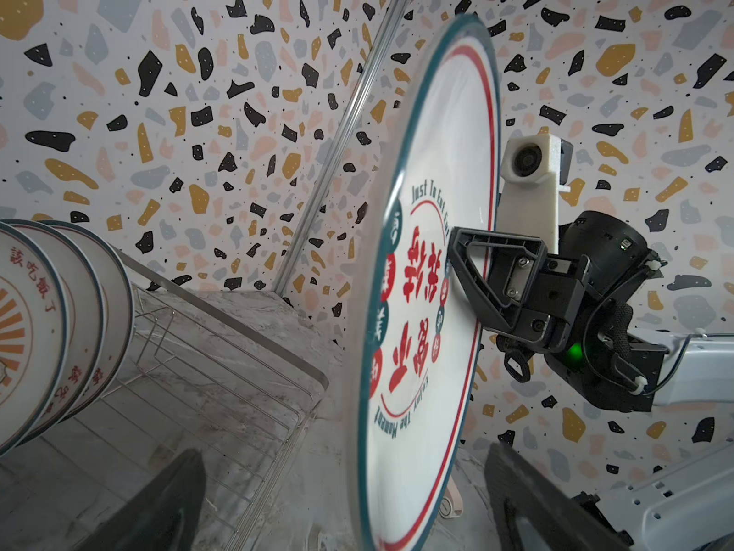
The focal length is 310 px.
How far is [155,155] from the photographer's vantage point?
0.514 meters

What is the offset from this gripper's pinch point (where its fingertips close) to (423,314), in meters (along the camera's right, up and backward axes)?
(0.035, 0.036, -0.064)

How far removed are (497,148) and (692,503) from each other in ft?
1.372

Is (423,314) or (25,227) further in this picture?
(25,227)

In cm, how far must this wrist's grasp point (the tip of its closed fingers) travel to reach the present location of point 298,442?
38.7

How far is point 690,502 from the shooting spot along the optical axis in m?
0.338

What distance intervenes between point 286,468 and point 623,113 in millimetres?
883

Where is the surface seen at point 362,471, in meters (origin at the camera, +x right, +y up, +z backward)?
(-0.001, -0.045, -0.074)

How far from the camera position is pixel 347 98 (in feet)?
2.764

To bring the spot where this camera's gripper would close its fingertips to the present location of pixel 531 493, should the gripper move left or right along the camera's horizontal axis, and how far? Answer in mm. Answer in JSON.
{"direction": "right", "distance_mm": 46}

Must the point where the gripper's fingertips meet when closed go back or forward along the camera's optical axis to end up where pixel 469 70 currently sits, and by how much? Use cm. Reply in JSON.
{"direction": "forward", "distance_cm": 3.6}

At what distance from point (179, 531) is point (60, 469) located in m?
0.307

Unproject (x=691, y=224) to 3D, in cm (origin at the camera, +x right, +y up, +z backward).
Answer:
(60.3, 8.8, -63.2)

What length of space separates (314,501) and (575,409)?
0.577m

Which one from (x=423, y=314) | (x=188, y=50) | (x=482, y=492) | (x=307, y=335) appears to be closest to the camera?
(x=423, y=314)

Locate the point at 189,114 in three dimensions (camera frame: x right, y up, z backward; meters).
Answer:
(-0.316, 0.265, -0.533)

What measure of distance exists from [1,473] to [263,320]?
0.481 metres

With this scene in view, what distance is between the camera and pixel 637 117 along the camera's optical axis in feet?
2.231

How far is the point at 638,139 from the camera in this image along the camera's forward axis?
26.60 inches

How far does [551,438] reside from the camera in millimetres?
672

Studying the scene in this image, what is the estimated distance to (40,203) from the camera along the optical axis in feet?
1.357

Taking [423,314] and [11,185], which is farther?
[11,185]

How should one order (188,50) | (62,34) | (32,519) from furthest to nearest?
1. (188,50)
2. (62,34)
3. (32,519)

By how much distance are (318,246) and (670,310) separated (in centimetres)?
79.1

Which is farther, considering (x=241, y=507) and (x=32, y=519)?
(x=241, y=507)

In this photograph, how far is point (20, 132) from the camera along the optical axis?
0.372m

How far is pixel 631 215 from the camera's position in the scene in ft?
2.190
